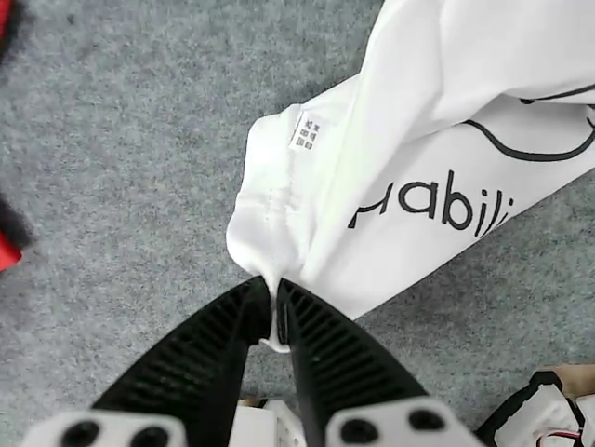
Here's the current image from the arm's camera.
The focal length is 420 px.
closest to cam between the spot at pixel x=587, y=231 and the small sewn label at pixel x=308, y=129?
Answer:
small sewn label at pixel x=308, y=129
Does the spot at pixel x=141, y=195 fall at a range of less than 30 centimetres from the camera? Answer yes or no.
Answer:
yes
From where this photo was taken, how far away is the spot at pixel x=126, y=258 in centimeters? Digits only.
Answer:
24.2
